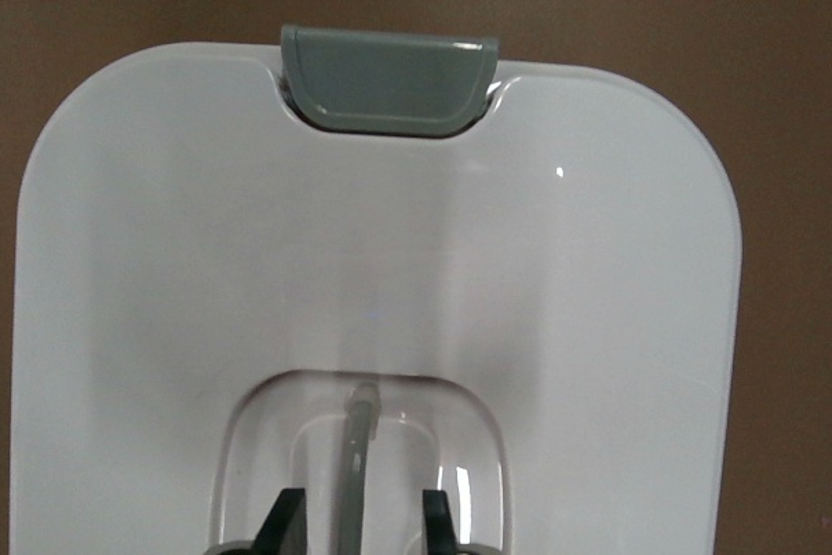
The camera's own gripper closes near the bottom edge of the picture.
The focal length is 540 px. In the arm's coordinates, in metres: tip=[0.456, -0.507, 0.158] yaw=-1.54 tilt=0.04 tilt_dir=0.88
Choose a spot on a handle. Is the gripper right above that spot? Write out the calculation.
Handle: at (353, 482)
Spot straight below the gripper: (363, 530)
Gap right in the image: about -0.004 m
Gap up in the image: about 0.016 m
Image right, in the arm's axes = (cos(yaw), sin(yaw)) = (cos(-1.54), sin(-1.54)) = (0.031, -1.000)
Image up, in the arm's axes = (-sin(yaw), cos(yaw)) = (1.000, 0.031)
Move = gap right * image right + gap up * image up = -0.004 * (0.031, -1.000) + 0.016 * (1.000, 0.031) = (0.016, 0.004) m
Goal = tip + move = (0.456, -0.507) + (0.016, 0.004) = (0.472, -0.503) m
Length of the move = sqrt(0.016^2 + 0.004^2) = 0.016 m
Lined up (within 0.02 m)? 0.016 < 0.02, so yes
